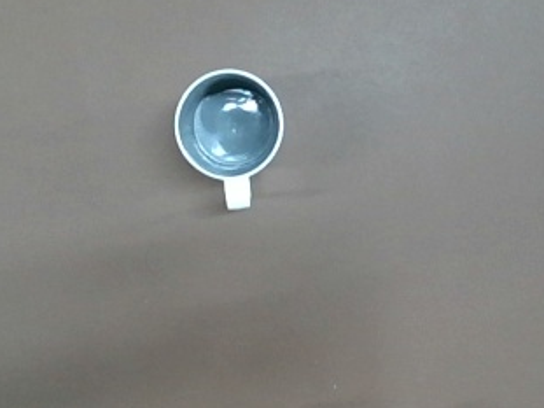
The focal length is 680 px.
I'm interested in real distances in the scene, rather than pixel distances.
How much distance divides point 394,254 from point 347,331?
0.083 m

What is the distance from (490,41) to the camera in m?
0.595

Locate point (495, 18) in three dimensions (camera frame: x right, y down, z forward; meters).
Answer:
(0.194, -0.161, 0.593)

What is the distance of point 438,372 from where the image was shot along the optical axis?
0.623 m

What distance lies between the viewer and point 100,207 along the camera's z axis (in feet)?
2.002

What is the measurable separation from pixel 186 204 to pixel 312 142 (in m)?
0.125

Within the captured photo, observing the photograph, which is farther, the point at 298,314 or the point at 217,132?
the point at 298,314

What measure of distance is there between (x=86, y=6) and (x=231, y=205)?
0.699 ft

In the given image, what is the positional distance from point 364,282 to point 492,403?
169mm

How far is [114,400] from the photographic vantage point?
62.6 cm

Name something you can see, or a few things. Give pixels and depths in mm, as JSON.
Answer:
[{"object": "cup", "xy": [230, 126], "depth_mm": 581}]

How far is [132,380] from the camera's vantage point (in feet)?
2.049

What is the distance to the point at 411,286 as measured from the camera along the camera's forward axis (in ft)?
2.019

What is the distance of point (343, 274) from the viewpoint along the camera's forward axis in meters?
0.615

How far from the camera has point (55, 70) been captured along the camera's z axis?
598mm

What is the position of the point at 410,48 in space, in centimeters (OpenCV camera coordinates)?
(12.0, -13.5, 59.6)
